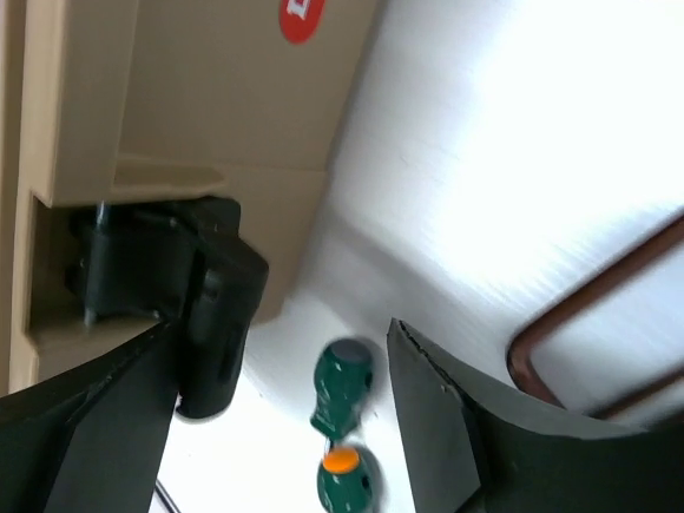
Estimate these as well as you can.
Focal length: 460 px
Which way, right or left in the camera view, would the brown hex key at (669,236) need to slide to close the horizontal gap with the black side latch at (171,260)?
left
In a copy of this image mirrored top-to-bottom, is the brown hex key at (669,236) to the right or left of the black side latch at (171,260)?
right
